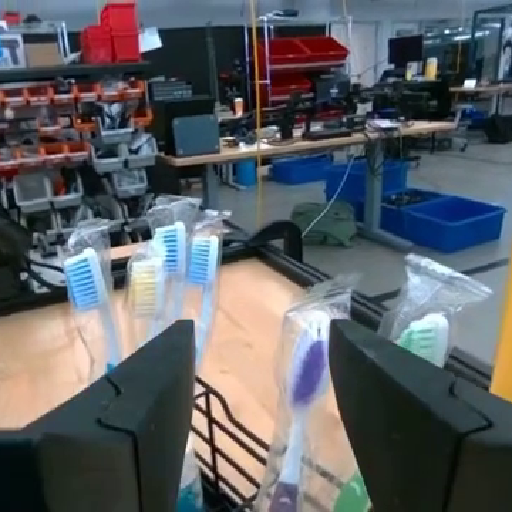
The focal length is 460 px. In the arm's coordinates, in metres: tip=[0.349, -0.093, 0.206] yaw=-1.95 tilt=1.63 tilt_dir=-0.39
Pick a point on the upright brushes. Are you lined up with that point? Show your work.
Upright brushes: at (188, 263)
Where the gripper would land if lowered vertically: below the picture
Offset right in the picture: about -0.029 m
Offset up in the picture: about 0.142 m
Picture right, in the arm's axes = (cos(yaw), sin(yaw)) = (cos(-1.95), sin(-1.95)) = (-0.370, -0.929)
Picture up, in the arm's axes = (-sin(yaw), cos(yaw)) = (0.929, -0.370)
Move = offset right * picture right + offset up * picture up = -0.029 * (-0.370, -0.929) + 0.142 * (0.929, -0.370) = (0.143, -0.026) m
Target = tip + move = (0.349, -0.093) + (0.143, -0.026) = (0.492, -0.119) m
Length of the move = sqrt(0.143^2 + (-0.026)^2) = 0.145 m
Lined up (within 0.02 m)? 0.145 >= 0.02, so no
